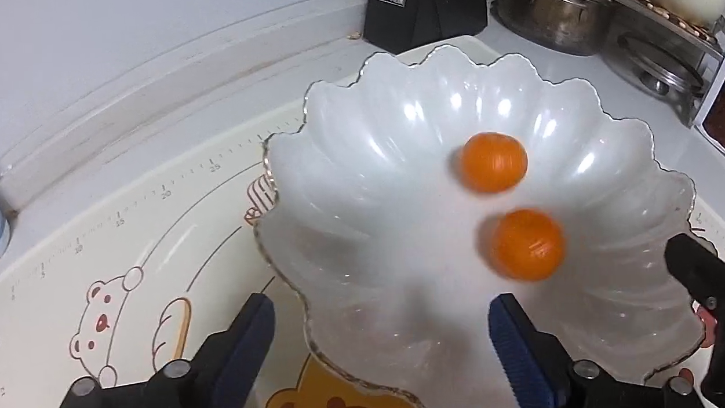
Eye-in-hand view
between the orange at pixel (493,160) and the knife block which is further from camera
knife block

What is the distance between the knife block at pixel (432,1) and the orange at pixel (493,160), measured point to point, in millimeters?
243

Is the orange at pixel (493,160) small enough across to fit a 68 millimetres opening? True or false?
True.

